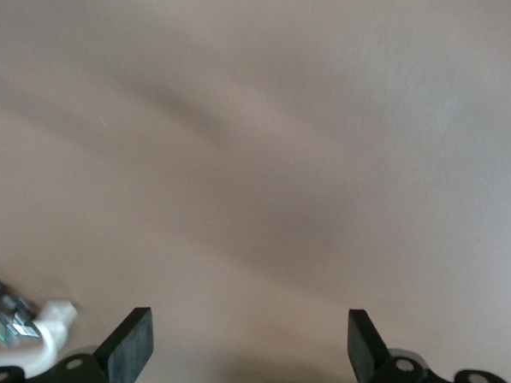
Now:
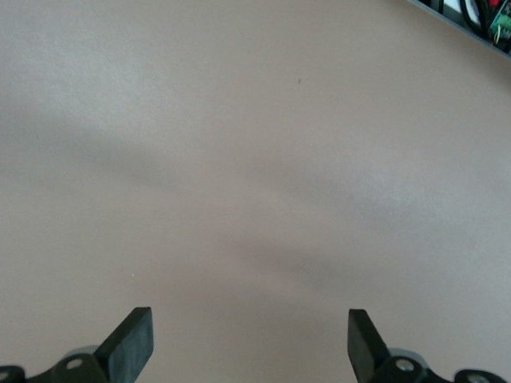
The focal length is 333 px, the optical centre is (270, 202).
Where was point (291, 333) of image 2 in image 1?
[310, 238]
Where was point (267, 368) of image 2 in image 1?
[270, 270]
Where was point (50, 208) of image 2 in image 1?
out of view
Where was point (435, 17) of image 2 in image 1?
out of view
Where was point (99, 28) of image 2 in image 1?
out of view
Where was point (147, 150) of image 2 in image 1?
out of view
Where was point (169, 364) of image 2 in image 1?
[152, 246]
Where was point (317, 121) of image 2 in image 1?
out of view
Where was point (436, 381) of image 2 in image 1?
on the gripper
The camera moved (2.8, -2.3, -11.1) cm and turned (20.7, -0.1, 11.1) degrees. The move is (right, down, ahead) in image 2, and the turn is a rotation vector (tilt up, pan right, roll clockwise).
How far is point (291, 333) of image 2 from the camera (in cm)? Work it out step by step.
In image 1: (310, 238)
Lens distortion: small
Without the rotation = (310, 238) rotated by (-20.7, 0.1, -11.1) degrees = (334, 360)
Shift in x = 334 − 291 = 43 px
Pixels from centre = 334 − 270 = 64 px
Depth = (focal length × move right − pixels from centre × move ahead) / shift = (333 × 2.8 − 64 × (-11.1)) / 43 = (932.4 − (-710.4)) / 43 = 1642.8 / 43 = 38.2 cm
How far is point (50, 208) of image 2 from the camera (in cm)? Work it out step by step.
In image 1: out of view, so can't triangulate
Depth ≈ 31.9 cm
